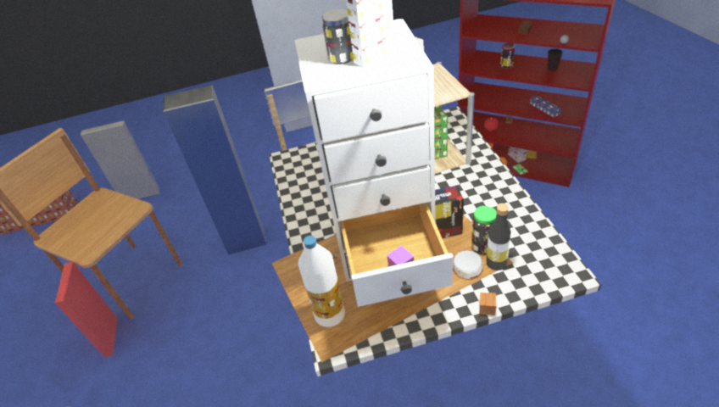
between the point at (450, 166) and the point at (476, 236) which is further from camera point at (450, 166)
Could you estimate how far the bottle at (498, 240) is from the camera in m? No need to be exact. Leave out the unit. 1.4
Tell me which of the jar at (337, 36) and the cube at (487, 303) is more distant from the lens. cube
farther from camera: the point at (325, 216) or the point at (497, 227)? point at (325, 216)
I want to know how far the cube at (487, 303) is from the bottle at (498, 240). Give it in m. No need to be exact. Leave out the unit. 0.2
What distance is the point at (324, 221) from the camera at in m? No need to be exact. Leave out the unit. 1.7
